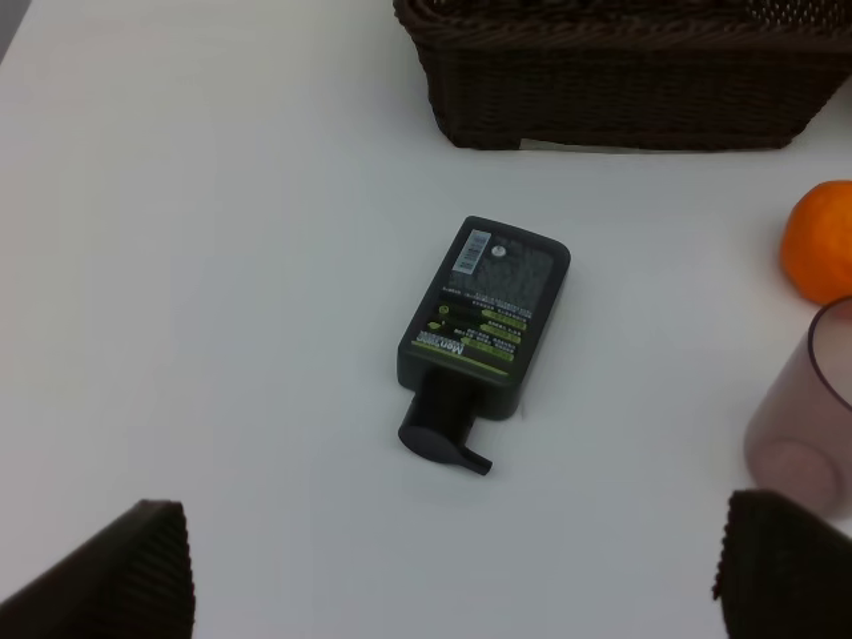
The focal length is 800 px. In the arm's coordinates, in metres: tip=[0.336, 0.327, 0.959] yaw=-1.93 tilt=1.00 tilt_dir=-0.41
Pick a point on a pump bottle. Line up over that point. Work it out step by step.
Pump bottle: at (486, 320)
Going straight down, the gripper lands: below the image
Offset right in the image ≈ 0.044 m
Offset up in the image ≈ 0.191 m
Image right, in the arm's axes = (cos(yaw), sin(yaw)) = (cos(-1.93), sin(-1.93)) = (-0.352, -0.936)
Image up, in the arm's axes = (-sin(yaw), cos(yaw)) = (0.936, -0.352)
Move = offset right * image right + offset up * image up = 0.044 * (-0.352, -0.936) + 0.191 * (0.936, -0.352) = (0.163, -0.108) m
Target = tip + move = (0.336, 0.327) + (0.163, -0.108) = (0.499, 0.219) m
Distance to move = sqrt(0.163^2 + (-0.108)^2) = 0.196 m
Lined up already (within 0.02 m)? 0.196 >= 0.02, so no
